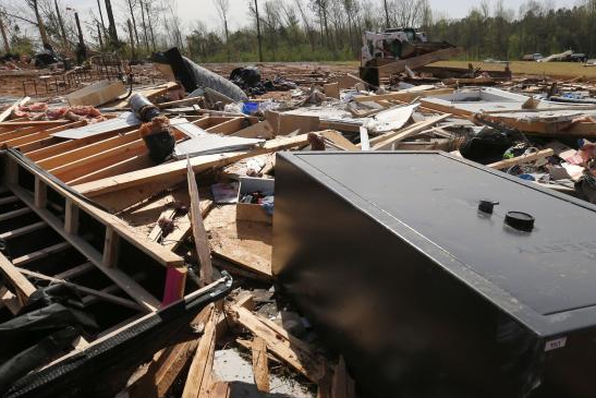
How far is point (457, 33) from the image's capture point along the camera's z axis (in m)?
46.7

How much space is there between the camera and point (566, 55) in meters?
36.1

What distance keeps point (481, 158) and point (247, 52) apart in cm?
3908

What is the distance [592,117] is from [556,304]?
30.1ft

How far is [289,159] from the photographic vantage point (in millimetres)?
3281

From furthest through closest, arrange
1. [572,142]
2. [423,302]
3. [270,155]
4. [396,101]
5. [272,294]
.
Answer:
1. [396,101]
2. [572,142]
3. [270,155]
4. [272,294]
5. [423,302]

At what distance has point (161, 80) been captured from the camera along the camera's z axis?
18976 mm

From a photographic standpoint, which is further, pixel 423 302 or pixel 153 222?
pixel 153 222

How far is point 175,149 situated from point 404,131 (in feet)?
12.6

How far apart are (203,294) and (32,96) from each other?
593 inches

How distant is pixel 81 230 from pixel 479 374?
9.94ft

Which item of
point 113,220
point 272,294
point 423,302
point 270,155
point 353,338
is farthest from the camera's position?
point 270,155

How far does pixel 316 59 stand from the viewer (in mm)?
39159

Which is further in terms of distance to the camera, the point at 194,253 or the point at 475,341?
the point at 194,253

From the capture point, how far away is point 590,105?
1089 centimetres

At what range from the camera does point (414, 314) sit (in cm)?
190

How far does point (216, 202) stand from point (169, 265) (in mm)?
3354

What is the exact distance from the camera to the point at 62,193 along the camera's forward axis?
11.5 feet

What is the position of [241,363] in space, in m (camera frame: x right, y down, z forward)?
(-0.38, 1.10, 3.02)

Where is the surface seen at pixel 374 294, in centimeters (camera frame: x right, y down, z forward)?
(37, 47, 222)

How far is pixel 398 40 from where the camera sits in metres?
18.1

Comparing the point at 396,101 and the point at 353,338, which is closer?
the point at 353,338

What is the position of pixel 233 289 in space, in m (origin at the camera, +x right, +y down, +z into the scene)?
(-0.54, 0.77, 3.89)
